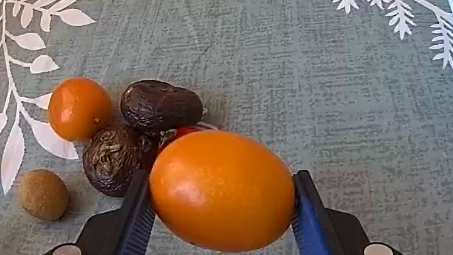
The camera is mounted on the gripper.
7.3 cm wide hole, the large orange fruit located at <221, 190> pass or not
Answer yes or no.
yes

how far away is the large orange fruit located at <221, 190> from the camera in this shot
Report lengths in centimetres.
9.8

